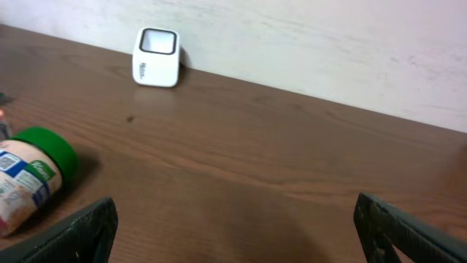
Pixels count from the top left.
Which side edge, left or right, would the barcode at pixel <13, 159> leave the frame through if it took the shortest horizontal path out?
left
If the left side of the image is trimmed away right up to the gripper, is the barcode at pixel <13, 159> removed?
yes
